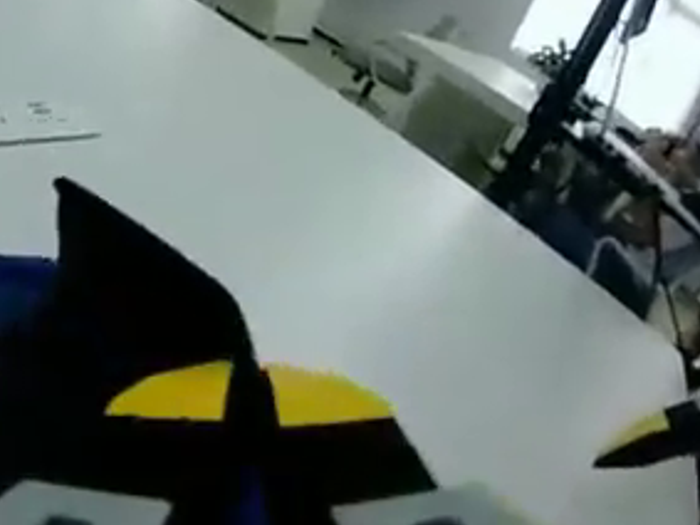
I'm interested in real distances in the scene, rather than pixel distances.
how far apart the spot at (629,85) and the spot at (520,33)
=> 3.7 ft
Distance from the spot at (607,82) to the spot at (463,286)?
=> 13.0 ft
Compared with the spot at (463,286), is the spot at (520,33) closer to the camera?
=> no
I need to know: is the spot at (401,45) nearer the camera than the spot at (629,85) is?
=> yes
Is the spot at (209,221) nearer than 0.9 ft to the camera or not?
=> no
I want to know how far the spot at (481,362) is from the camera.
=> 1.2 ft
